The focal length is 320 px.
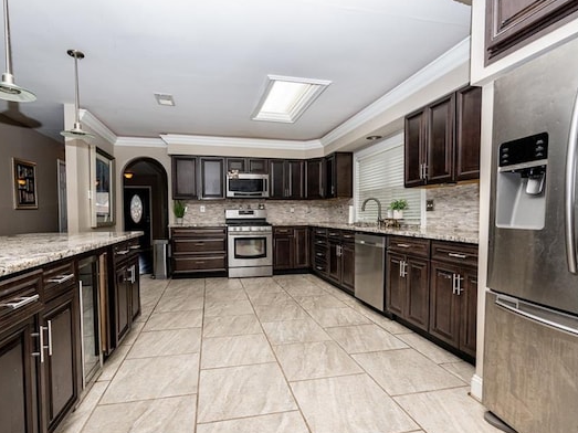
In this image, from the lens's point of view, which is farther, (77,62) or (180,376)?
(77,62)

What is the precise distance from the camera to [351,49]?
265 cm

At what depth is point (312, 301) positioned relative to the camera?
393 centimetres

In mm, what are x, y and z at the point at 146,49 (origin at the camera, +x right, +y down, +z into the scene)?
(-1165, -1365, 2623)

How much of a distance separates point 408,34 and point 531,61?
115cm

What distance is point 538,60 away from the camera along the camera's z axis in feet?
4.62

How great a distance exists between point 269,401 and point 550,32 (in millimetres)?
2292

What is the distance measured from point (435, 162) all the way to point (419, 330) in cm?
149

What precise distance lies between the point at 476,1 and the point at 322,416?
2457 millimetres

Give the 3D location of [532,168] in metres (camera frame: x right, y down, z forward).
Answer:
(1.09, -0.21, 1.46)

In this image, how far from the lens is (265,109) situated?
4.52 metres

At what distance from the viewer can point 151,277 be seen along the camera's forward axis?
541cm

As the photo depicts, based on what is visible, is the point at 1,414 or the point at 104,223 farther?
the point at 104,223

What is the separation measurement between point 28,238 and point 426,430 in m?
2.97

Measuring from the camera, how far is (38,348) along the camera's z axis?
127 centimetres

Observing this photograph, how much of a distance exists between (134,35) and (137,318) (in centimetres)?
257

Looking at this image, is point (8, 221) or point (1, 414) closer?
point (1, 414)

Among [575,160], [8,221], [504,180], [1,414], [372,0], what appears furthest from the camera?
[8,221]

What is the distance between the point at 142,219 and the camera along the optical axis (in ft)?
30.3

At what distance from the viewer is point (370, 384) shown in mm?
2001

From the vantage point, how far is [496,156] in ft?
5.33

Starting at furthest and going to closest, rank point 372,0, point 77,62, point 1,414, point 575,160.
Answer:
point 77,62, point 372,0, point 575,160, point 1,414

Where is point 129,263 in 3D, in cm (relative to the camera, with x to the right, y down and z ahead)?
(-138, 41, 275)
